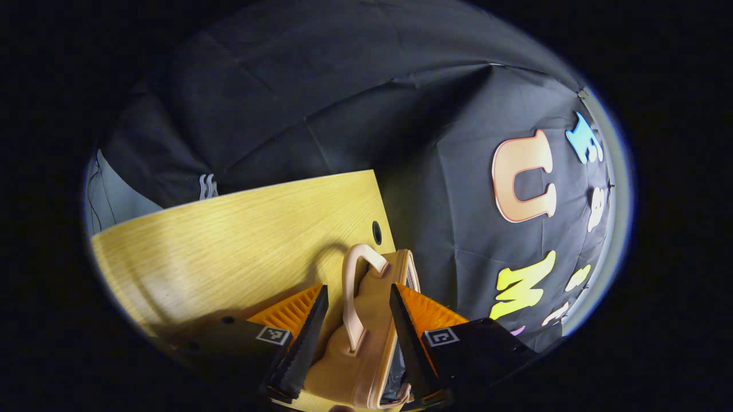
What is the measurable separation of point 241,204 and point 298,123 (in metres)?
0.379

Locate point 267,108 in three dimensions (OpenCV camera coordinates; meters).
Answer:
(-0.208, -0.241, 0.288)

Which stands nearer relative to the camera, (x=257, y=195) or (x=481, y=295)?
(x=257, y=195)

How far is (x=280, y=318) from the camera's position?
0.076 m

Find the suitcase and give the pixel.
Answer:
(366,343)

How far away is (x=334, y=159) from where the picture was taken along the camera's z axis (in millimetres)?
459

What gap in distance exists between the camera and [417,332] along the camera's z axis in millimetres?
70

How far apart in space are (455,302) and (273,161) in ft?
2.440

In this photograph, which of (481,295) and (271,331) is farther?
(481,295)

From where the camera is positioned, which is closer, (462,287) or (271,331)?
(271,331)

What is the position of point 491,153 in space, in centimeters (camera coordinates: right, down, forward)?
(31.4, -15.5, 35.7)

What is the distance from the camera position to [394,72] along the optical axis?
0.884 ft

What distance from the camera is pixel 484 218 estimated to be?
1.329 ft

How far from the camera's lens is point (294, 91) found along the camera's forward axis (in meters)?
0.271

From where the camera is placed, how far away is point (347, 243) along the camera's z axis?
223mm

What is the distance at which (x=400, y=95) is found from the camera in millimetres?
334

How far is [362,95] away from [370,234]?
33.5 cm

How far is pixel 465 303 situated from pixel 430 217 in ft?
1.283
